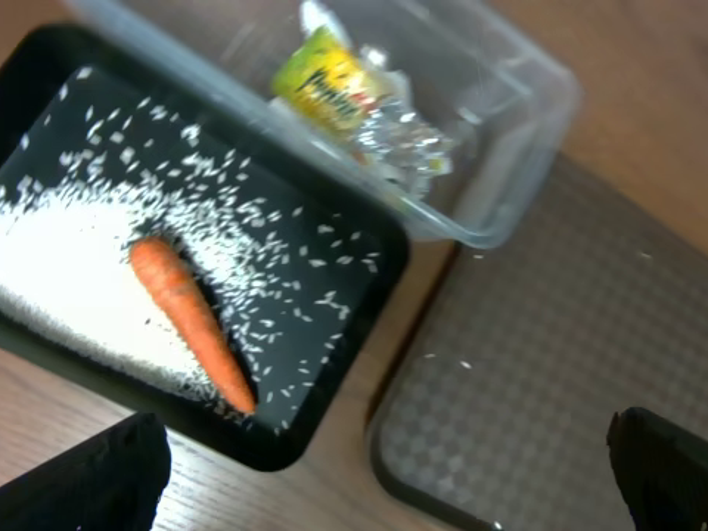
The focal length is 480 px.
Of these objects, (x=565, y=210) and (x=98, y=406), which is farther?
(x=565, y=210)

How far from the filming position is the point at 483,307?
37.7cm

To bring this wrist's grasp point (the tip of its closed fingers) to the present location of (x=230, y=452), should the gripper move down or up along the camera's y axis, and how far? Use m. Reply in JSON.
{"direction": "down", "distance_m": 0.089}

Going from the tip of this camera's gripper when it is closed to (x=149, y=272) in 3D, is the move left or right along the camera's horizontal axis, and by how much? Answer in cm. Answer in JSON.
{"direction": "left", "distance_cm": 13.3}

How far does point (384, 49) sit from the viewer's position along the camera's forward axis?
1.204 ft

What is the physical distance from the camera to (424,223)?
0.307 m

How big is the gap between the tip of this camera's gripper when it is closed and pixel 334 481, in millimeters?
287

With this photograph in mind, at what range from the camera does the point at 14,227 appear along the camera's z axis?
323 mm

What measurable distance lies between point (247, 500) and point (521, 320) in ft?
0.811

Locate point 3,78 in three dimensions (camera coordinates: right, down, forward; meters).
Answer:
(-0.213, -0.114, 0.304)

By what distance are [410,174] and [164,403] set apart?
0.229 meters

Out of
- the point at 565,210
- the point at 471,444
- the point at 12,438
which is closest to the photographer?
the point at 12,438

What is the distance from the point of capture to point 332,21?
34.3 centimetres

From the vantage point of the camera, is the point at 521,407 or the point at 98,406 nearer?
the point at 98,406

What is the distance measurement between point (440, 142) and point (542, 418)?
23.6 cm

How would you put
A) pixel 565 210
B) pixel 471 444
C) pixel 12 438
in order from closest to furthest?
pixel 12 438 < pixel 471 444 < pixel 565 210

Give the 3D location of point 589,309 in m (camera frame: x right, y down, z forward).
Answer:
(0.200, 0.037, 0.394)

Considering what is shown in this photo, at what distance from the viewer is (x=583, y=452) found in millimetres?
386

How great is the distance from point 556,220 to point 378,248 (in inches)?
6.17

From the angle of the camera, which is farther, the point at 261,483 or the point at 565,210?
the point at 565,210

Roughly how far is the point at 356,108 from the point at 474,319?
18.4 cm

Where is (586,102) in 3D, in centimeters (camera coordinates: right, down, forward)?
(20.5, -14.4, 40.8)

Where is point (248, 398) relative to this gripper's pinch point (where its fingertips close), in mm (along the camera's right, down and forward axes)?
(-76, 56, 233)

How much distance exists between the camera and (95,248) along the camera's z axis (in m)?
0.330

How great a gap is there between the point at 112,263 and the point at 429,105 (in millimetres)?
258

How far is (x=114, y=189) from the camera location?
33.4 cm

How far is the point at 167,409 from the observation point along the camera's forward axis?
0.325m
